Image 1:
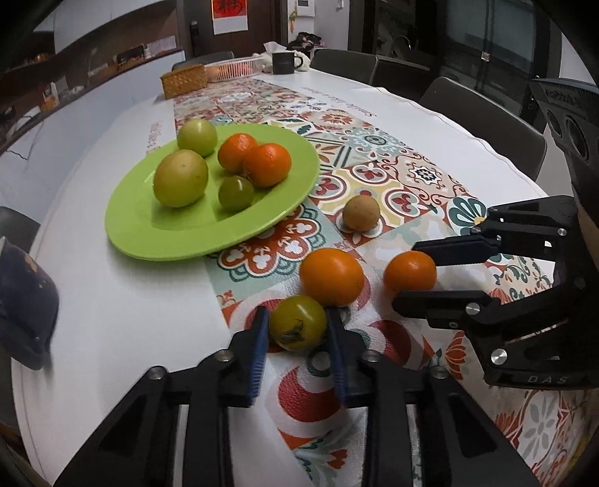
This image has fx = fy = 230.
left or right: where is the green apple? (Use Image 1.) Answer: Left
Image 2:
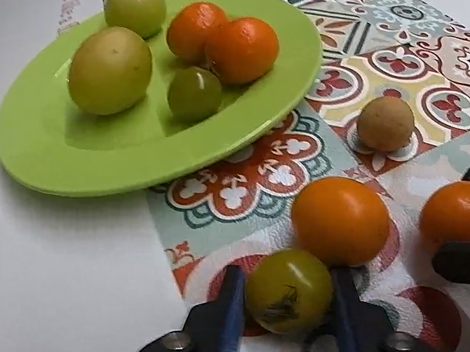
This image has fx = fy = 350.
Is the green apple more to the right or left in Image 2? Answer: Left
